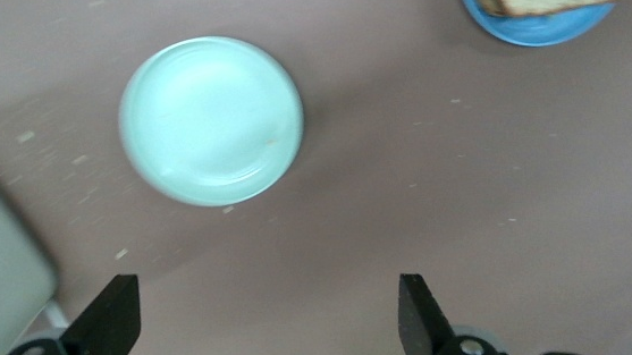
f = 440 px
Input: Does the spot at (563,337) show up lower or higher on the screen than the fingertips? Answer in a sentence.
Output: The spot at (563,337) is lower in the picture.
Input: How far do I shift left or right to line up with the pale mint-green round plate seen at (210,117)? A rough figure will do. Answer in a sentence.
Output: Seen from the wrist camera, the pale mint-green round plate is offset from the fingertips by 94 mm to the left.
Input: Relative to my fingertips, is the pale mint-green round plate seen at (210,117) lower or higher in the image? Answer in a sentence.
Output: The pale mint-green round plate seen at (210,117) is higher in the image.
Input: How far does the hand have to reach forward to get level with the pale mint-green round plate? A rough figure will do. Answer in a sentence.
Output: The approach depth from the fingertips to the pale mint-green round plate is about 357 mm.
